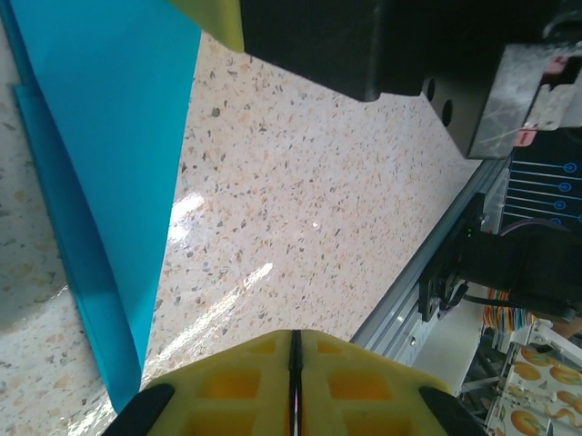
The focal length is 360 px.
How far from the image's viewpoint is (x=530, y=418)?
3779 mm

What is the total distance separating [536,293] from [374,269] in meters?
0.20

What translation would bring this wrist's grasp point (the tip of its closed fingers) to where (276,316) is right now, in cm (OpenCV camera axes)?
(-0.8, 1.7, 8.9)

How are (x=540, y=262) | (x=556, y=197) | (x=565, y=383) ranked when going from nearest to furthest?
(x=540, y=262) → (x=556, y=197) → (x=565, y=383)

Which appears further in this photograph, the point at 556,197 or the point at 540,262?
the point at 556,197

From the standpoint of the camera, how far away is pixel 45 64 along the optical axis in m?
0.08

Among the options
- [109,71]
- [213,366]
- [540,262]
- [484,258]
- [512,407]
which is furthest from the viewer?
[512,407]

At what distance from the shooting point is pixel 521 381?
12.667 feet

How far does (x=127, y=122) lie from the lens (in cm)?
10.0

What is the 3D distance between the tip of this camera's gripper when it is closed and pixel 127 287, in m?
0.06

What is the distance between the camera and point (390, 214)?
265mm

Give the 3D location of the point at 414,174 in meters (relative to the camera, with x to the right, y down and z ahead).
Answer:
(0.099, -0.034, 0.285)

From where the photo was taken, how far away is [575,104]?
0.221 ft

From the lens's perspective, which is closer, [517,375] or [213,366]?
[213,366]

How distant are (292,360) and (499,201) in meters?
0.67

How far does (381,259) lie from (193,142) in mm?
193

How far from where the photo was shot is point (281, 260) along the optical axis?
17.4 centimetres

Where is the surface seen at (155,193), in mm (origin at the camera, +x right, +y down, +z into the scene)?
(-43, -8, 112)

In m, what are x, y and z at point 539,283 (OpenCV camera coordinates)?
(0.243, 0.065, 0.342)

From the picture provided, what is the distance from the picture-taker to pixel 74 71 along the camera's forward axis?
0.09m

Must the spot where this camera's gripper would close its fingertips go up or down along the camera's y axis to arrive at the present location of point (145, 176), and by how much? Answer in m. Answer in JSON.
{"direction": "up", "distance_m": 0.047}

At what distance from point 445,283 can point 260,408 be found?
1.235 ft

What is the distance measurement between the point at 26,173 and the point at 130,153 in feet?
0.09

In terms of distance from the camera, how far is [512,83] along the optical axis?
0.06m

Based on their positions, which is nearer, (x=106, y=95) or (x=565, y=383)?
(x=106, y=95)

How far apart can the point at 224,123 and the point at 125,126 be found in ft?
0.12

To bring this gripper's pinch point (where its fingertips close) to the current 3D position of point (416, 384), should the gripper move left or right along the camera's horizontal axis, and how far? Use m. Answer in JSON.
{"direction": "right", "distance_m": 0.021}
